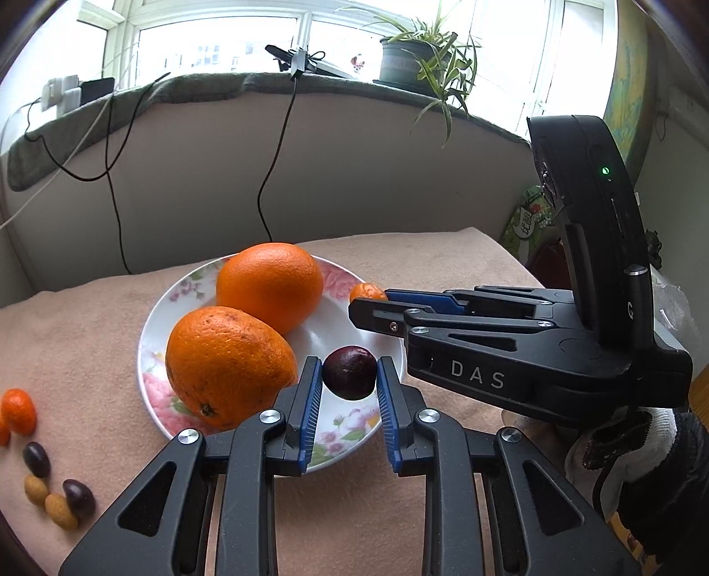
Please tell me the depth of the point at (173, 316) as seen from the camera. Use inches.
7 in

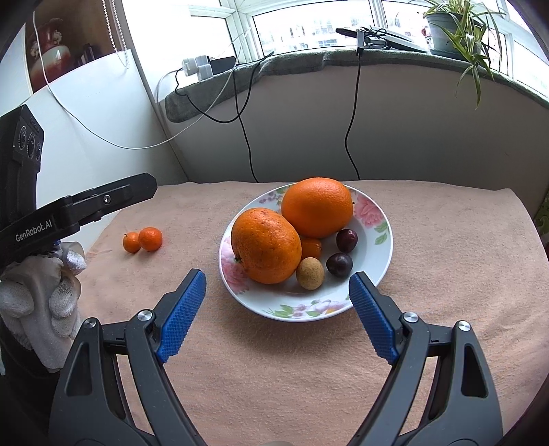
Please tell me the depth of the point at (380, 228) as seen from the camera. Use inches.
8 in

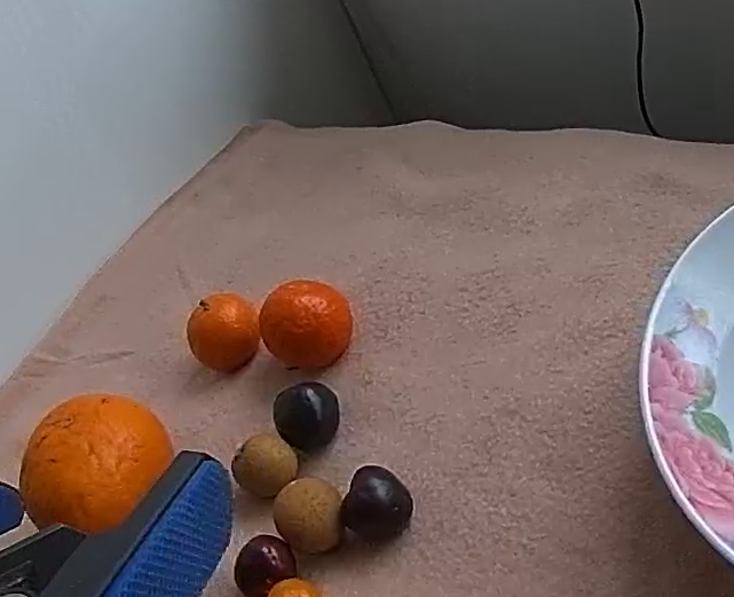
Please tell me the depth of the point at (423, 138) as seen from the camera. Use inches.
16 in

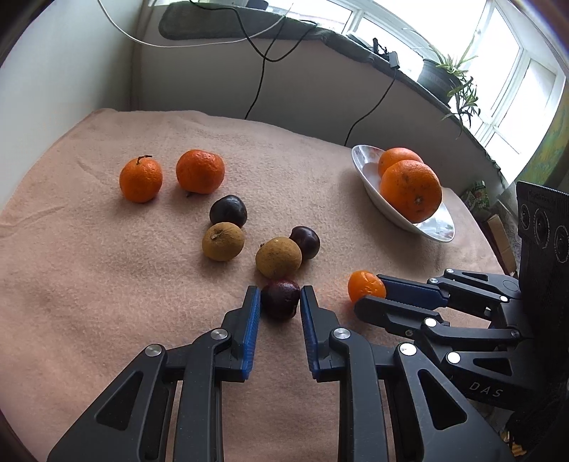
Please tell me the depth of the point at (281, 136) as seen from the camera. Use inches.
11 in

